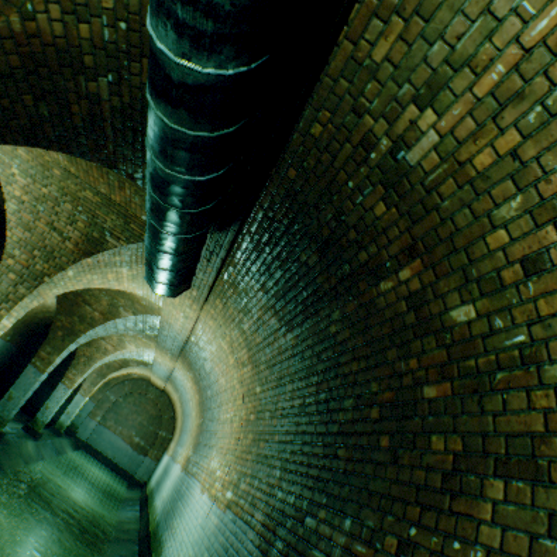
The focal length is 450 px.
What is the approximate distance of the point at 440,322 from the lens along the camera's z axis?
286cm

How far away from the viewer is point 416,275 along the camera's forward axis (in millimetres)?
3027

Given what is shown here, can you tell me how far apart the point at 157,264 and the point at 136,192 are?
5.74ft

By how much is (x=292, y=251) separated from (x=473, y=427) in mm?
2504

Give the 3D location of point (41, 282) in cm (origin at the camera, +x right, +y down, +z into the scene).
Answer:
(-407, 5, 745)

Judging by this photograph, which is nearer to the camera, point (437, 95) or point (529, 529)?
point (529, 529)

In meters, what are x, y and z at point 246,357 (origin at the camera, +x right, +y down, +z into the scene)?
(-0.58, 1.26, 7.79)

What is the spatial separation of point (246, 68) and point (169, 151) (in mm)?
838

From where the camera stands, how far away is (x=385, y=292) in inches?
134

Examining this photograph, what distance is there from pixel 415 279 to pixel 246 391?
18.3 feet

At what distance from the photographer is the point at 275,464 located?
220 inches

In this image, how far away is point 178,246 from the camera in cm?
406

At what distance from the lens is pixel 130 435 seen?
84.5 ft

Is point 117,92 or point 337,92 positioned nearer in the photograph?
point 337,92

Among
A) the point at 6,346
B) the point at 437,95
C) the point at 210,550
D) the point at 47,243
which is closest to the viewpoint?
the point at 437,95

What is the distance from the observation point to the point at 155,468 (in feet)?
79.4

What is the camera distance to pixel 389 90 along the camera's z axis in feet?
8.48

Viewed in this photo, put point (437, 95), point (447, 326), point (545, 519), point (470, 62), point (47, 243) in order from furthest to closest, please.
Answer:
point (47, 243) > point (447, 326) > point (437, 95) > point (470, 62) > point (545, 519)

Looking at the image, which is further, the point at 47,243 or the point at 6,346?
the point at 6,346

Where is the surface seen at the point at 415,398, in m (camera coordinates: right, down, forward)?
(0.84, 0.72, 3.08)

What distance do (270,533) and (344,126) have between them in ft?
12.7

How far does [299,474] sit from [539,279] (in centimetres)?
330

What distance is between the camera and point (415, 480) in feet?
9.47
